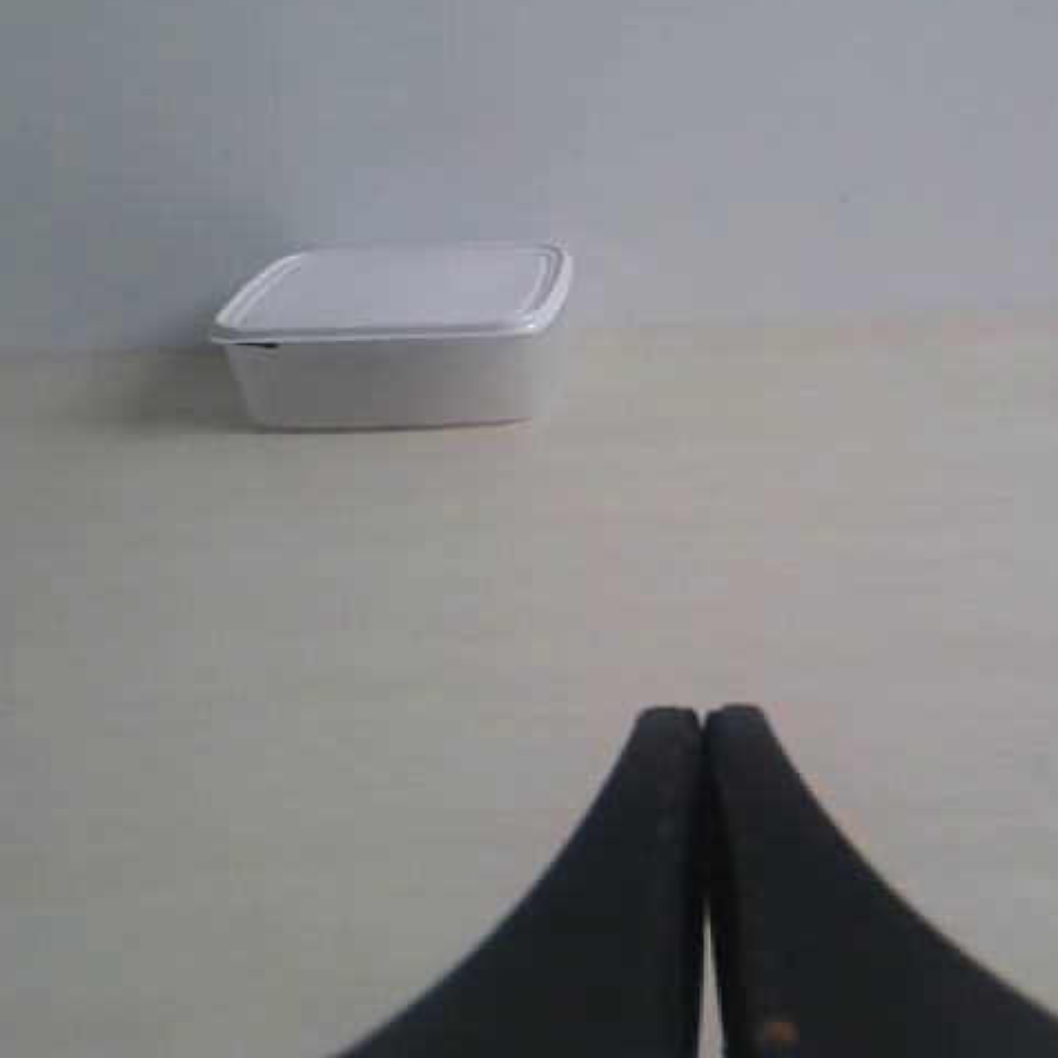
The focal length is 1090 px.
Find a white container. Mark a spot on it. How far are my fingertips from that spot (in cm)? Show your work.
Where the fingertips would meet: at (704, 789), depth ~ 12.0 cm
White container: at (344, 335), depth ~ 59.6 cm
Ahead = object depth - fingertip depth = 59.6 - 12.0 = 47.6 cm
Right of the fingertips ~ -18.8 cm
Down from the fingertips ~ -11.2 cm
Straight-line distance = sqrt(ahead**2 + right**2 + down**2) = sqrt(47.6**2 + (-18.8)**2 + (-11.2)**2) = 52.4 cm
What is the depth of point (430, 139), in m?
0.664
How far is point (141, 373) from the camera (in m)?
0.712
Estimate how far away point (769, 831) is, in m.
0.089
